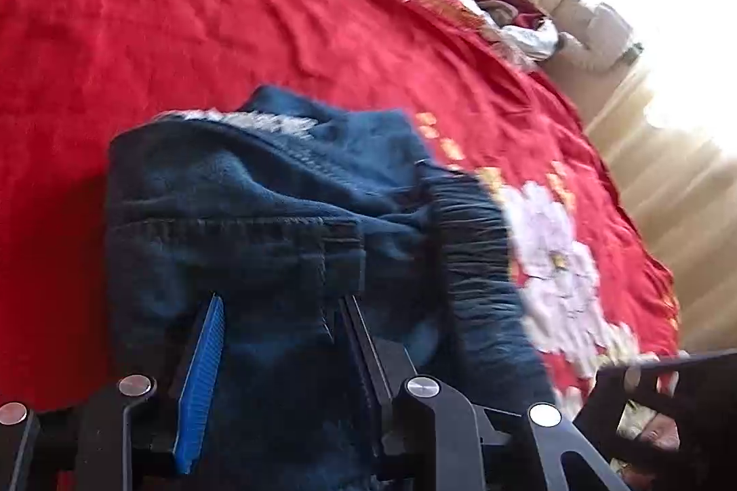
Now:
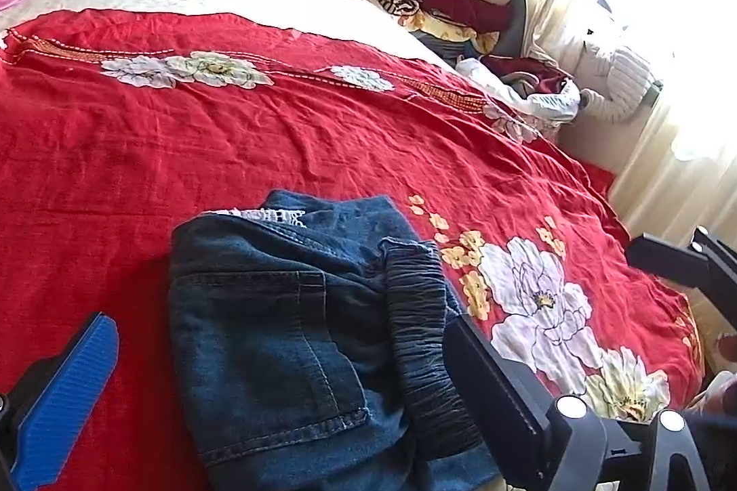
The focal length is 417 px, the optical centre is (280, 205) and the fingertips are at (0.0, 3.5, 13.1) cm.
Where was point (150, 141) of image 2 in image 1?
[90, 9]
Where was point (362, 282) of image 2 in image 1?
[404, 221]
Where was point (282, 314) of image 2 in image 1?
[301, 290]
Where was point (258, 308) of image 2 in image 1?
[262, 279]
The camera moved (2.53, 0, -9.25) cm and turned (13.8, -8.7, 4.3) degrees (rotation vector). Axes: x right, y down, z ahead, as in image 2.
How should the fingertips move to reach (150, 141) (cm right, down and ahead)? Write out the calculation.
Same point in image 1: (90, 9)
Lens distortion: too large to triangulate
Estimated depth ≈ 33.9 cm
Right of the camera ≈ -11.0 cm
Down from the camera ≈ -5.5 cm
Offset = (right, down, depth) − fingertips = (-11.0, -5.5, 33.9) − (0.0, 3.5, 13.1) = (-11.0, -9.0, 20.8) cm
Between the fingers? no
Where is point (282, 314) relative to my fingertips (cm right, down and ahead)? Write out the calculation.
Same point in image 1: (301, 290)
Lens distortion: small
With the camera's turn undone = (301, 290) rotated by (-13.8, 8.7, -4.3) degrees = (381, 401)
Disparity in x = 381 − 282 = 99 px
Pixels from centre = 381 − 280 = 101 px
Depth = (focal length × move right − pixels from centre × move ahead) ÷ disparity = (417 × 2.53 − 101 × (-9.25)) ÷ 99 = (1055.01 − (-934.25)) ÷ 99 = 1989.26 ÷ 99 = 20.1 cm
Right of the camera = (x − centre x) × depth ÷ focal length = (282 − 280) × 20.1 ÷ 417 = 0.1 cm
Down from the camera = (y − centre y) × depth ÷ focal length = (314 − 205) × 20.1 ÷ 417 = 5.3 cm
Offset = (right, down, depth) − fingertips = (0.1, 5.3, 20.1) − (0.0, 3.5, 13.1) = (0.1, 1.8, 7.0) cm
Between the fingers? no
